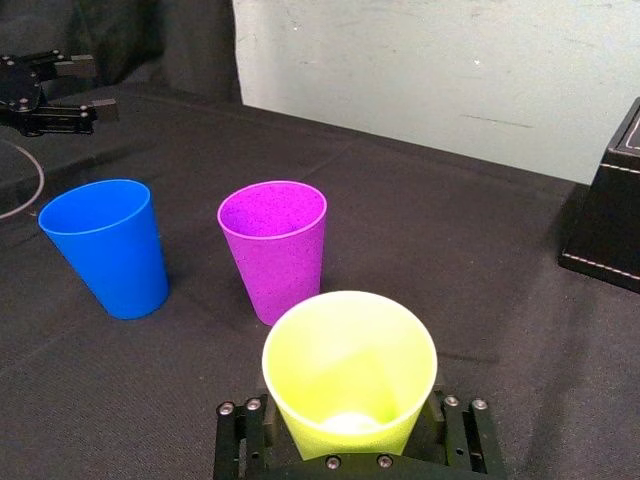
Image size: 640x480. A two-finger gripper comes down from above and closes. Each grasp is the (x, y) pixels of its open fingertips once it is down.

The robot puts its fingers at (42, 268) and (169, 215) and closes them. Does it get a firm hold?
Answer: Yes

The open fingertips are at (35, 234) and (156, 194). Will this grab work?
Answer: No

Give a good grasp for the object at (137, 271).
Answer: [[42, 269], [176, 221]]

